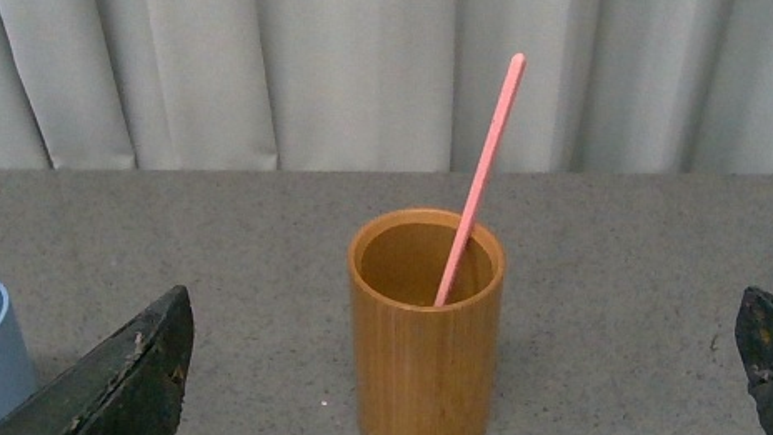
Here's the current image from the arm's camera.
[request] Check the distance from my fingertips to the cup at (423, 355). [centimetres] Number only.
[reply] 24.2
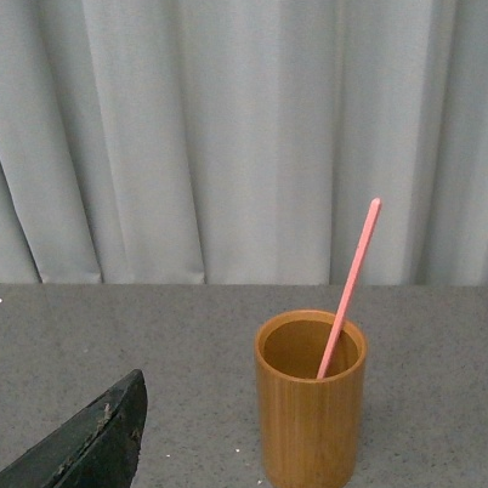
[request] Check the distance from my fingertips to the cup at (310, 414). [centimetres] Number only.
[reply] 24.7
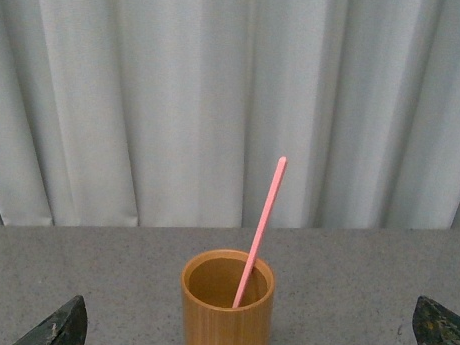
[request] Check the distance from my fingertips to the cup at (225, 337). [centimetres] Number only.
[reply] 24.3
